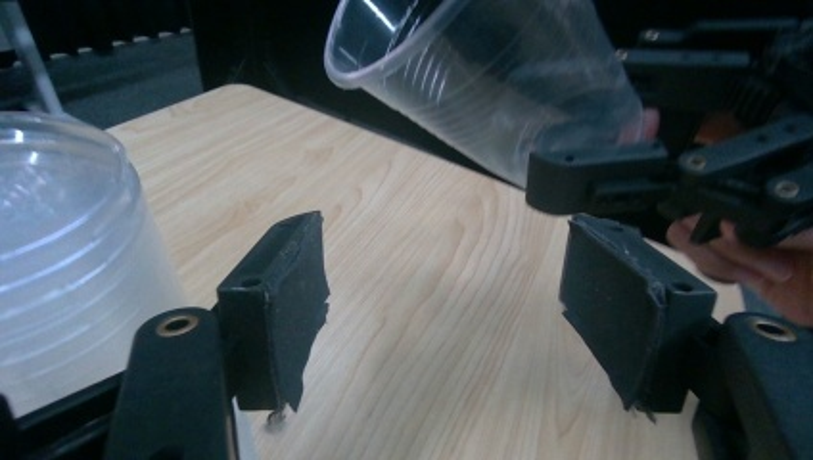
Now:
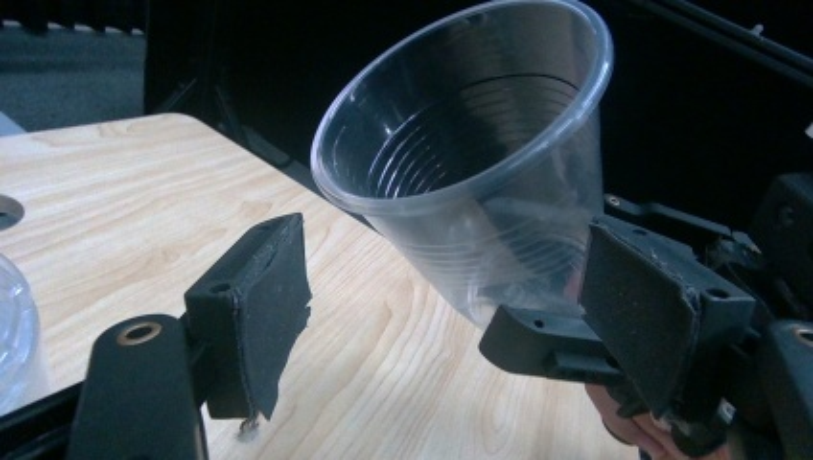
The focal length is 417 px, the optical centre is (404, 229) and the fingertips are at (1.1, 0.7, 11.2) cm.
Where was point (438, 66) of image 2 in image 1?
out of view
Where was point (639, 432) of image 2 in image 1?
[729, 264]
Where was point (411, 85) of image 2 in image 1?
out of view
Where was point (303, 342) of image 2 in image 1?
[382, 264]
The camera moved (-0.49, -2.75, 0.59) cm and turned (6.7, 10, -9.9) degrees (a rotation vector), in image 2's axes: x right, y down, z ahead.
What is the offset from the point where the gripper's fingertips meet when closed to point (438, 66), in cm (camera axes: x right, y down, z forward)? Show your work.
In image 1: out of view, so can't triangulate
Depth ≈ 12.4 cm
Right of the camera = (x − centre x) × depth ÷ focal length = (438 − 404) × 12.4 ÷ 417 = 1.0 cm
Down from the camera = (y − centre y) × depth ÷ focal length = (66 − 229) × 12.4 ÷ 417 = -4.8 cm
From the fingertips = (right, down, depth) − fingertips = (1.0, -4.8, 12.4) − (1.1, 0.7, 11.2) = (-0.1, -5.5, 1.2) cm
If I closed now, would that point be between the fingertips? no
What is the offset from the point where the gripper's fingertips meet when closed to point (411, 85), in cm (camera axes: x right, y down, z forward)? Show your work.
In image 1: out of view, so can't triangulate
Depth ≈ 12.6 cm
Right of the camera = (x − centre x) × depth ÷ focal length = (411 − 404) × 12.6 ÷ 417 = 0.2 cm
Down from the camera = (y − centre y) × depth ÷ focal length = (85 − 229) × 12.6 ÷ 417 = -4.4 cm
From the fingertips = (right, down, depth) − fingertips = (0.2, -4.4, 12.6) − (1.1, 0.7, 11.2) = (-0.9, -5.1, 1.4) cm
If I closed now, would that point be between the fingertips? no
